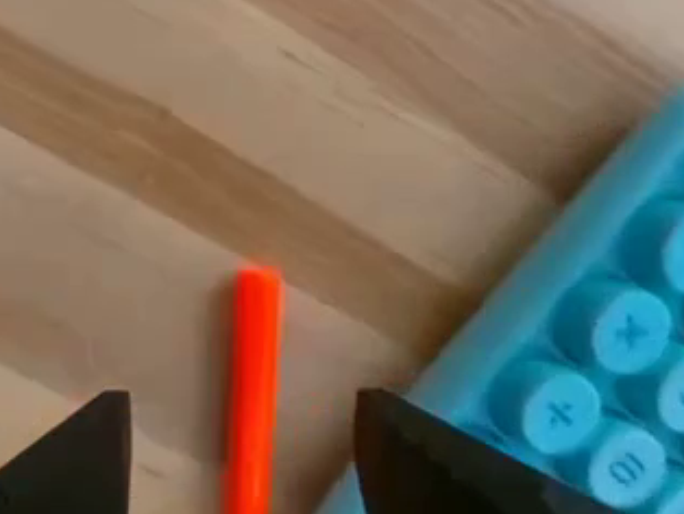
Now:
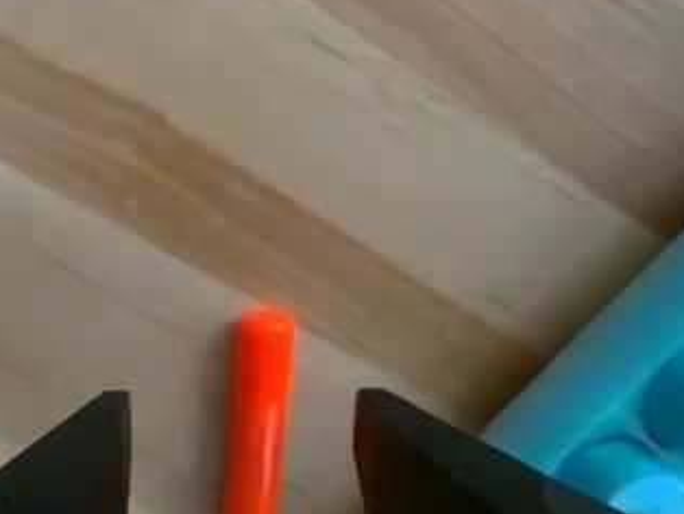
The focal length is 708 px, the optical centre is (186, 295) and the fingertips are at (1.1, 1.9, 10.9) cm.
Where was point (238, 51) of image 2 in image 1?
[228, 61]
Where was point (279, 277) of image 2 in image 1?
[266, 239]
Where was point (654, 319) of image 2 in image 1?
[554, 256]
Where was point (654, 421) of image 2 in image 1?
[561, 335]
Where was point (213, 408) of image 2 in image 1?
[215, 351]
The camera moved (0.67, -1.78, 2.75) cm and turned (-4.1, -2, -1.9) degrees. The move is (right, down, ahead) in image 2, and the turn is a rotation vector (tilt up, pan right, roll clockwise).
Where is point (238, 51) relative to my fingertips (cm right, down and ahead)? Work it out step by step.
In image 1: (228, 61)
Lens distortion: small
Without the rotation = (228, 61) rotated by (4.1, 2, 1.9) degrees = (263, 5)
Disparity in y = 5 - 51 = -46 px
Pixels from centre = 5 - 295 = -290 px
Depth = (focal length * move down - pixels from centre * move ahead) / disparity = (708 * (-1.78) - (-290) * 2.75) / (-46) = (-1260.24 - (-797.5)) / (-46) = -462.74 / (-46) = 10.1 cm
Right of the camera = (x - centre x) * depth / focal length = (238 - 186) * 10.1 / 708 = 0.7 cm
Down from the camera = (y - centre y) * depth / focal length = (51 - 295) * 10.1 / 708 = -3.5 cm
From the fingertips = (right, down, depth) - fingertips = (0.7, -3.5, 10.1) - (1.1, 1.9, 10.9) = (-0.4, -5.4, -0.8) cm
Between the fingers? no
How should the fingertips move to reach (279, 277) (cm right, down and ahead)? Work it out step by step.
In image 1: (266, 239)
Lens distortion: small
Without the rotation = (266, 239) rotated by (4.1, 2, 1.9) degrees = (295, 190)
Disparity in y = 190 - 277 = -87 px
Pixels from centre = 190 - 295 = -105 px
Depth = (focal length * move down - pixels from centre * move ahead) / disparity = (708 * (-1.78) - (-105) * 2.75) / (-87) = (-1260.24 - (-288.75)) / (-87) = -971.49 / (-87) = 11.2 cm
Right of the camera = (x - centre x) * depth / focal length = (279 - 186) * 11.2 / 708 = 1.5 cm
Down from the camera = (y - centre y) * depth / focal length = (277 - 295) * 11.2 / 708 = -0.3 cm
From the fingertips = (right, down, depth) - fingertips = (1.5, -0.3, 11.2) - (1.1, 1.9, 10.9) = (0.4, -2.2, 0.3) cm
Between the fingers? no
